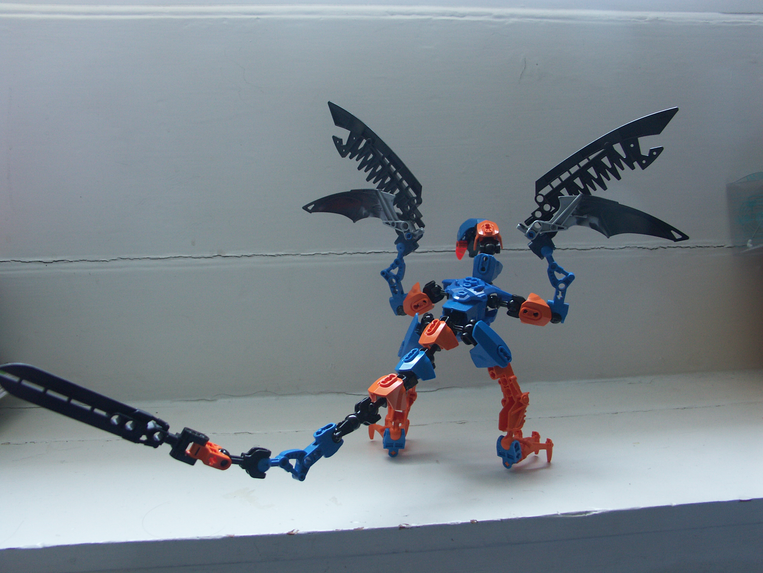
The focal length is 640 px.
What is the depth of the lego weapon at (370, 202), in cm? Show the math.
Edges: (328, 102), (403, 315)
Physical size ≈ 18.1 cm
Apparent size = √((403 - 328)² + (315 - 102)²) = 226 px
Distance = focal length · physical size / apparent size = 640 · 18.1 / 226 = 51.3 cm
